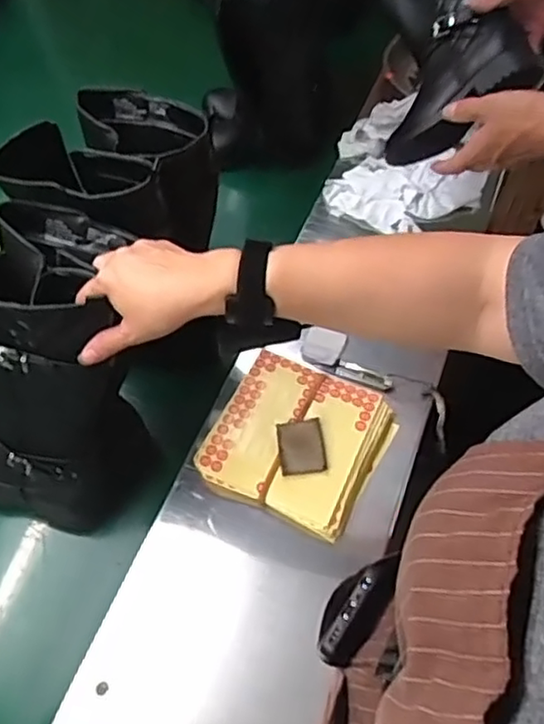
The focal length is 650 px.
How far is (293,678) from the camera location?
64.9 centimetres

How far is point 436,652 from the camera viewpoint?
29.2 centimetres

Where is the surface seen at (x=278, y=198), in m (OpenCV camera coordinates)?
(0.010, -0.269, 1.051)

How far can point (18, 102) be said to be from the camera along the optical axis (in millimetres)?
1302

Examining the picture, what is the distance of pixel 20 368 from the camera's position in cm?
56.0

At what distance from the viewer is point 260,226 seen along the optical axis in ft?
3.53

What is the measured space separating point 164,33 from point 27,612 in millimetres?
1392

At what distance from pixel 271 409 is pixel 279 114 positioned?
1.517 feet

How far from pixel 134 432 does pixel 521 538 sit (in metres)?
0.57

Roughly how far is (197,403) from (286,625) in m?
0.26

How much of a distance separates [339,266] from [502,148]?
356 millimetres

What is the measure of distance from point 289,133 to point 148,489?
563 mm

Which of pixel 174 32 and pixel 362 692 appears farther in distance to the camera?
pixel 174 32

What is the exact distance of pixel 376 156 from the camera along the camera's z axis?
3.308 ft

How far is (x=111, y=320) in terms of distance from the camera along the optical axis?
1.730 ft

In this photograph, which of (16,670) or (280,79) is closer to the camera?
(16,670)

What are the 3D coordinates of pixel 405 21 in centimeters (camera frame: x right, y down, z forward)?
(17.5, -44.6, 82.8)

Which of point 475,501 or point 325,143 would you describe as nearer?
point 475,501

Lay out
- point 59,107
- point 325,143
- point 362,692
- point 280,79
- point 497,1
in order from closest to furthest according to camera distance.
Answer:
point 362,692
point 497,1
point 280,79
point 325,143
point 59,107

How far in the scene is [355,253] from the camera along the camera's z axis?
18.43 inches

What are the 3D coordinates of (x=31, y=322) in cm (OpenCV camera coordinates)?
(-20.1, -3.3, 53.4)

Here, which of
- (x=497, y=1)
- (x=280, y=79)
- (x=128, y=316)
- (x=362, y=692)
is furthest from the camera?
(x=280, y=79)

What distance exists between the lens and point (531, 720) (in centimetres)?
24.2
